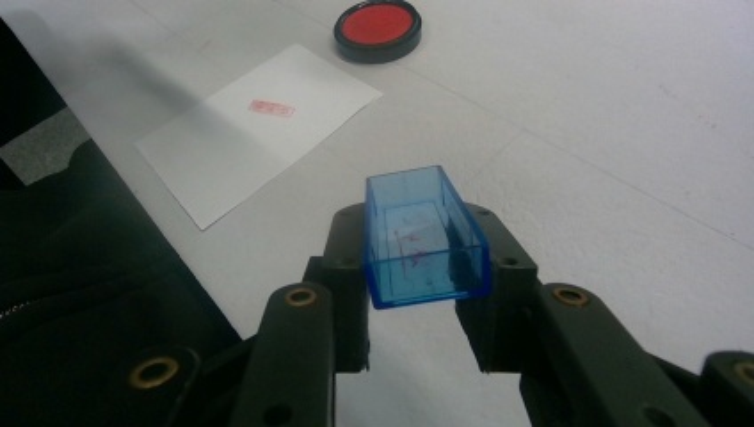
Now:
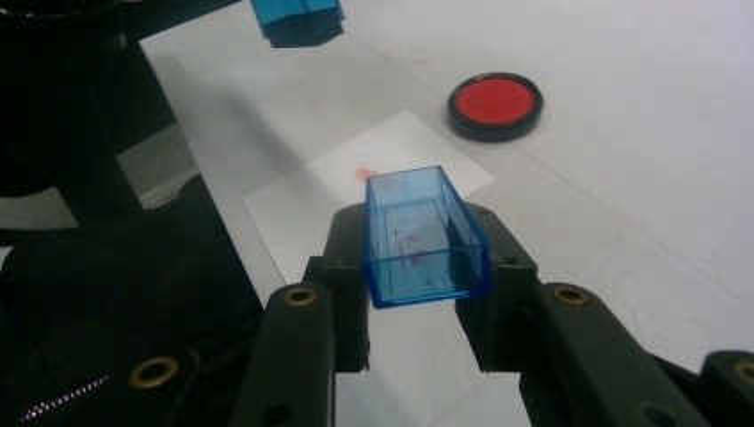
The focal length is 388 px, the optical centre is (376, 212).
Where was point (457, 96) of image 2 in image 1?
[342, 24]
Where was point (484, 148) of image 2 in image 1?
[372, 69]
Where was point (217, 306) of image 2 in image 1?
[121, 247]
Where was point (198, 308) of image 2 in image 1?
[99, 252]
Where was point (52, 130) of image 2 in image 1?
out of view
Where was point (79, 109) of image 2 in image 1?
out of view
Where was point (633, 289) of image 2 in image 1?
[504, 164]
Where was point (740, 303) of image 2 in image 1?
[583, 161]
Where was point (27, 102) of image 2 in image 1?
out of view
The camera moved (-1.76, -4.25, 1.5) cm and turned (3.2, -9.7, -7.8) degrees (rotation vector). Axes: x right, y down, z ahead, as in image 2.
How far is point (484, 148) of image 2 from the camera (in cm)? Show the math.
Match in image 1: (372, 69)
Lens distortion: small
Without the rotation = (372, 69) rotated by (-3.2, 9.7, 7.8) degrees = (456, 96)
Parallax in y = 96 - 148 = -52 px
Pixels from centre = 96 - 212 = -116 px
Depth = (focal length * move down - pixels from centre * move ahead) / parallax = (388 * (-4.25) - (-116) * 1.5) / (-52) = (-1649 - (-174)) / (-52) = -1475 / (-52) = 28.4 cm
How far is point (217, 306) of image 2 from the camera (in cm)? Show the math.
Match in image 1: (121, 247)
Lens distortion: small
Without the rotation = (121, 247) rotated by (-3.2, 9.7, 7.8) degrees = (202, 237)
Parallax in y = 237 - 306 = -69 px
Pixels from centre = 237 - 212 = 25 px
Depth = (focal length * move down - pixels from centre * move ahead) / parallax = (388 * (-4.25) - 25 * 1.5) / (-69) = (-1649 - 37.5) / (-69) = -1686.5 / (-69) = 24.4 cm
